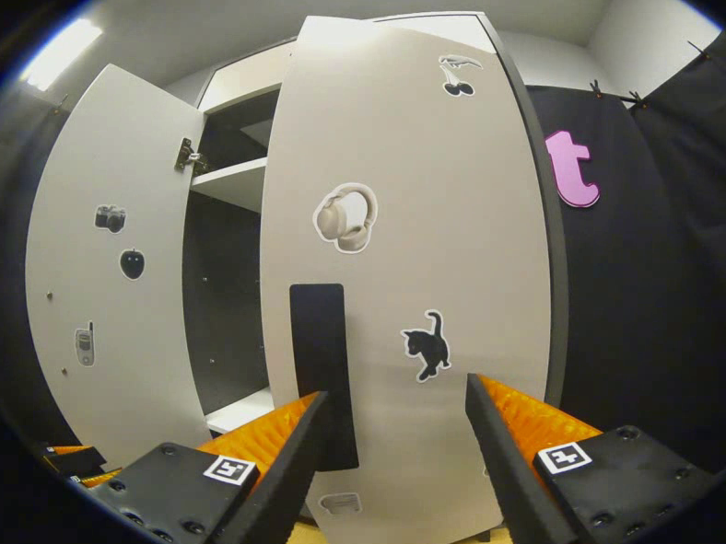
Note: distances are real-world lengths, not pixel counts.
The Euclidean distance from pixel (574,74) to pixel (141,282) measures 150.7 centimetres.
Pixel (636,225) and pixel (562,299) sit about 71.1 centimetres from each other.
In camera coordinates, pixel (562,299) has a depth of 22.1 centimetres.
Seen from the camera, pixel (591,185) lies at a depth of 61.5 centimetres.
